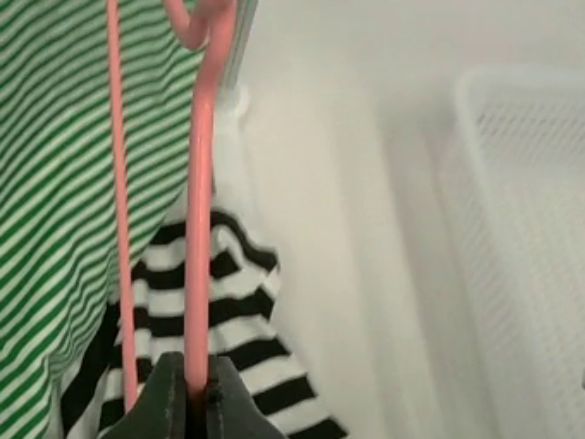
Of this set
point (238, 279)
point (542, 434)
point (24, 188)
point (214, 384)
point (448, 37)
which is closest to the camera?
point (214, 384)

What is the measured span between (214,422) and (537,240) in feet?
1.925

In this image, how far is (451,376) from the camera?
0.548 metres

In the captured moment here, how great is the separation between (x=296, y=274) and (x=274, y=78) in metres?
0.199

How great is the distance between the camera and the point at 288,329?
0.523 m

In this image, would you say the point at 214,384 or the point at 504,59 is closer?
the point at 214,384

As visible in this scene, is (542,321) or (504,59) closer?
(542,321)

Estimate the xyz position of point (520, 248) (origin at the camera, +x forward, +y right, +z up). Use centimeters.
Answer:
(62.8, 20.2, -2.8)

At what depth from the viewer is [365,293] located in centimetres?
56.0

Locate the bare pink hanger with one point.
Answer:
[200,179]

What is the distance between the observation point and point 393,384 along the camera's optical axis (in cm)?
52.8

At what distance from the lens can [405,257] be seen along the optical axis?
0.589 metres

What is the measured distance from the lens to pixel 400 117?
2.181ft

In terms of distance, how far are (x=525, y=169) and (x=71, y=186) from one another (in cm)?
43.5

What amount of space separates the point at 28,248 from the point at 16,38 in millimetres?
121

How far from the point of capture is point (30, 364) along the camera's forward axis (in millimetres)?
371

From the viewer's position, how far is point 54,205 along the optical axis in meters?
0.406

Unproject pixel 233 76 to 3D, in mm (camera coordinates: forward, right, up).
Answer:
(553, -49, 114)
